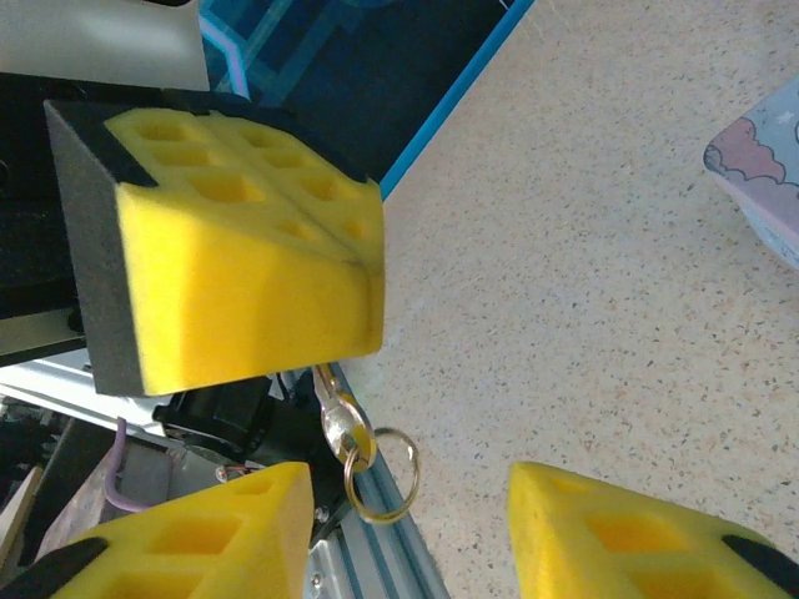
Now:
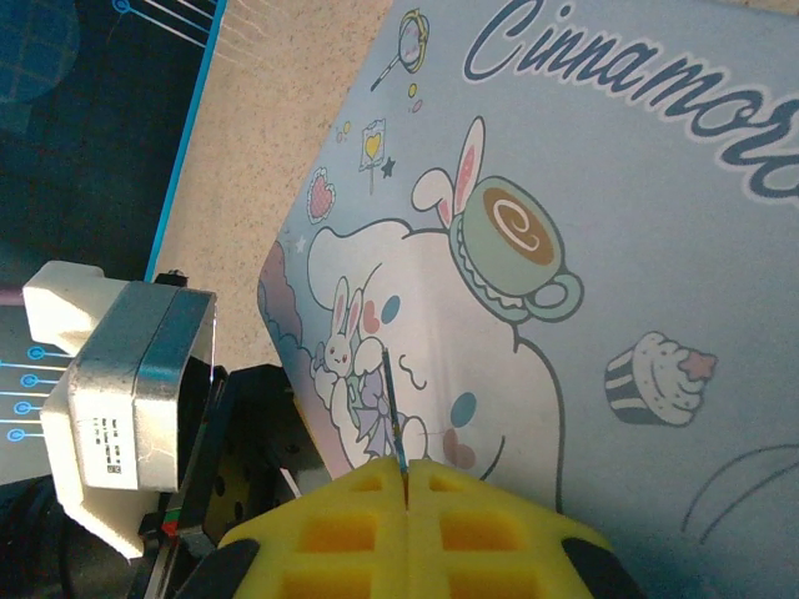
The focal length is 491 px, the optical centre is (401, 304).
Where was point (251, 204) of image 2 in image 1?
[560, 133]
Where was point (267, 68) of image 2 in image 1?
[606, 29]
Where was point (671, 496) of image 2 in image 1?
out of view
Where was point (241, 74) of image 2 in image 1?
[564, 32]
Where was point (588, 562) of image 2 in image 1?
on the gripper
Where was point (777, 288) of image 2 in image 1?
out of view
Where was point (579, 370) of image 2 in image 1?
out of view
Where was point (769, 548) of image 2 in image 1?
out of view
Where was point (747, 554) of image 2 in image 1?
out of view
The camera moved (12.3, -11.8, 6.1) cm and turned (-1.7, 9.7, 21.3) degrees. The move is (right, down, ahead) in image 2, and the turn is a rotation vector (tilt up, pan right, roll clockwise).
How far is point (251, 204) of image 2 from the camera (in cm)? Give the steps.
Match in image 1: (560, 133)
Lens distortion: small
Corrected for the turn = (560, 133) rotated by (1.7, -9.7, -21.3) degrees = (402, 91)
Shift in x = 402 - 251 = 151 px
Pixels from centre = 402 - 401 = 1 px
Depth = (focal length * move right - pixels from centre * move ahead) / shift = (491 * 12.3 - 1 * 6.1) / 151 = (6039.3 - 6.1) / 151 = 6033.2 / 151 = 40.0 cm
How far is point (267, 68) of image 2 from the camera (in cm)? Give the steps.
Match in image 1: (606, 29)
Lens distortion: small
Corrected for the turn = (606, 29) rotated by (1.7, -9.7, -21.3) degrees = (407, -20)
Shift in x = 407 - 267 = 140 px
Pixels from centre = 407 - 401 = 6 px
Depth = (focal length * move right - pixels from centre * move ahead) / shift = (491 * 12.3 - 6 * 6.1) / 140 = (6039.3 - 36.6) / 140 = 6002.7 / 140 = 42.9 cm
